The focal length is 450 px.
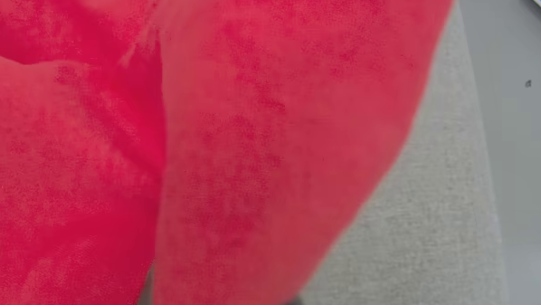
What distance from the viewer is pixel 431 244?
23.5 centimetres

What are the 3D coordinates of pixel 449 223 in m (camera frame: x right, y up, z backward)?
(0.092, -0.037, -0.242)

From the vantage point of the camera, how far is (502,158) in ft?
2.519

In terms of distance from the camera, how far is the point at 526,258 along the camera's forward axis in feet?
2.446

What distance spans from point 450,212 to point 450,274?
3.2 cm

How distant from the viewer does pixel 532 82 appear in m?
0.823

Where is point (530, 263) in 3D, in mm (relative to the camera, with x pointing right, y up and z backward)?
(409, -177, -746)

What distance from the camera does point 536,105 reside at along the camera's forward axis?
0.817 meters

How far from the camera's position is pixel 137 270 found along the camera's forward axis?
13.0cm

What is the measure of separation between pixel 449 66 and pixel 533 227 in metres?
0.613

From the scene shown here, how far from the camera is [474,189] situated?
0.255m

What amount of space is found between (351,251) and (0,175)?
0.513 ft

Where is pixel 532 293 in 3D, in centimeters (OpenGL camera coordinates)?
(40.9, -22.2, -73.6)

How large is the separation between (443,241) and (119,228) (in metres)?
0.174

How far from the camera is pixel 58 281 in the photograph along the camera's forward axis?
0.412 feet

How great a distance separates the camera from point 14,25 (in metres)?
0.141

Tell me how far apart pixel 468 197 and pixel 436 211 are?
0.92 inches
